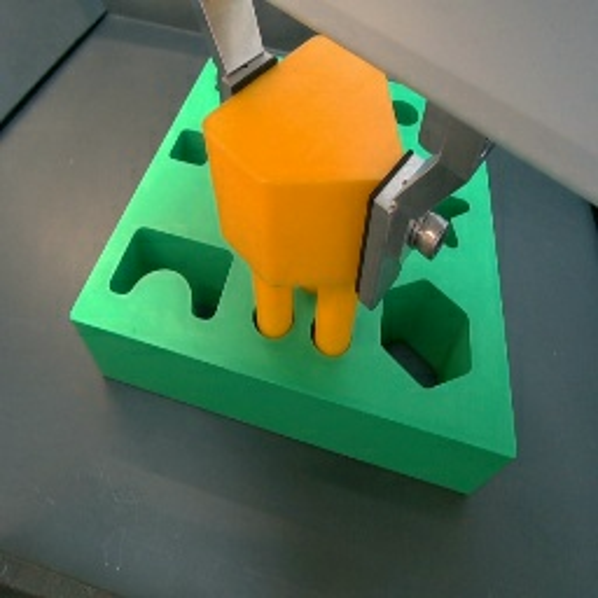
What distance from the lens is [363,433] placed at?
0.187 m

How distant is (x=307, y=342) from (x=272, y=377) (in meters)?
0.023

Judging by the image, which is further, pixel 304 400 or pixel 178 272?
pixel 178 272

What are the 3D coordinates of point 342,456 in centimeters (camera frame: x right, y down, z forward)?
(2.9, 6.9, 21.2)

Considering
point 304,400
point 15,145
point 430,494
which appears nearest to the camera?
point 304,400

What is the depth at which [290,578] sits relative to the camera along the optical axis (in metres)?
0.183

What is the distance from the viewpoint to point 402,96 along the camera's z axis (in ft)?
0.969

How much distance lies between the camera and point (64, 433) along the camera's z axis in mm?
210

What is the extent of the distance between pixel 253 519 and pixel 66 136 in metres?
0.303

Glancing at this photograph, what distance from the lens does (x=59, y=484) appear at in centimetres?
19.7

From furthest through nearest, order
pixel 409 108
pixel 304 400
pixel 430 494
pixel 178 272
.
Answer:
pixel 409 108 → pixel 178 272 → pixel 430 494 → pixel 304 400

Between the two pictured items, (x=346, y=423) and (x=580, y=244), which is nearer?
(x=346, y=423)

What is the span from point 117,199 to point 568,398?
0.348 metres

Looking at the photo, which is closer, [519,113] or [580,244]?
[519,113]

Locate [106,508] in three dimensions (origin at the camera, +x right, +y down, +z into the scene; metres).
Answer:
(-0.099, 0.084, 0.193)

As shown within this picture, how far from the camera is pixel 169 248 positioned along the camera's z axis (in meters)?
0.225

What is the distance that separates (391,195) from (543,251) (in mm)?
259

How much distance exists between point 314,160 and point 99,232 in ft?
0.732

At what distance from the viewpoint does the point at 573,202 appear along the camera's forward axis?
1.075 ft

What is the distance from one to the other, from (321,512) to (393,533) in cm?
4.0

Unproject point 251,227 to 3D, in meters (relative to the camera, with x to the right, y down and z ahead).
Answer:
(-0.015, -0.020, 0.137)

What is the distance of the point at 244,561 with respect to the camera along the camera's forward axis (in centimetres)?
18.5

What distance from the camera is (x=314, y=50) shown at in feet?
0.503
